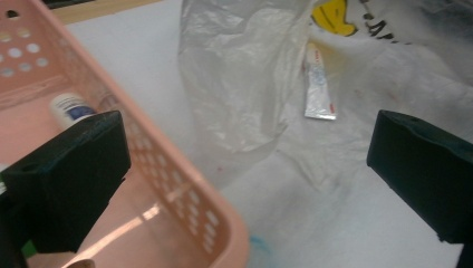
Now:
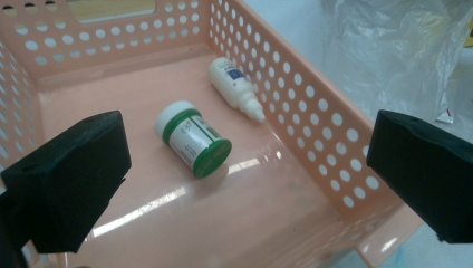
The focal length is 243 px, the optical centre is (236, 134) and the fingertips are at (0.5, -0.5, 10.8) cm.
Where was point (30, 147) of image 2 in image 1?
out of view
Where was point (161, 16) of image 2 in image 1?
out of view
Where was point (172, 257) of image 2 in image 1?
out of view
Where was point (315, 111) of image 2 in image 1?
[160, 165]
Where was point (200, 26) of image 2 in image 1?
[46, 56]
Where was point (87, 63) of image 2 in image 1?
out of view
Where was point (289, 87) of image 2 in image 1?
[133, 136]
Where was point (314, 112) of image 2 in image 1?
[160, 166]
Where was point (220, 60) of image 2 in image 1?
[61, 98]
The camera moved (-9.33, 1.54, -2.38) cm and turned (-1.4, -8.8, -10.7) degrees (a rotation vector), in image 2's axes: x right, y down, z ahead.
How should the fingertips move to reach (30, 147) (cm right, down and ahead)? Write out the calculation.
In image 1: out of view, so can't triangulate
Estimated depth ≈ 17.7 cm
Right of the camera ≈ -15.2 cm
Down from the camera ≈ 1.0 cm
Offset = (right, down, depth) - fingertips = (-15.2, 1.0, 17.7) - (0.5, -0.5, 10.8) = (-15.7, 1.5, 6.9) cm
Between the fingers? no
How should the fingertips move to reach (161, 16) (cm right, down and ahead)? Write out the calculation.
In image 1: out of view, so can't triangulate
Estimated depth ≈ 26.6 cm
Right of the camera ≈ -8.4 cm
Down from the camera ≈ -13.0 cm
Offset = (right, down, depth) - fingertips = (-8.4, -13.0, 26.6) - (0.5, -0.5, 10.8) = (-8.9, -12.5, 15.8) cm
Between the fingers? no
